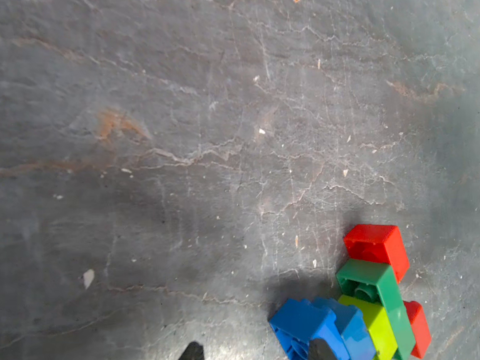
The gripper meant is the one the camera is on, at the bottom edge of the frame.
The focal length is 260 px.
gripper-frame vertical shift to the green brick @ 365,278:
Down: 2.2 cm
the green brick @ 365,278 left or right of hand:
Right
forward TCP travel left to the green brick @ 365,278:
6.7 cm
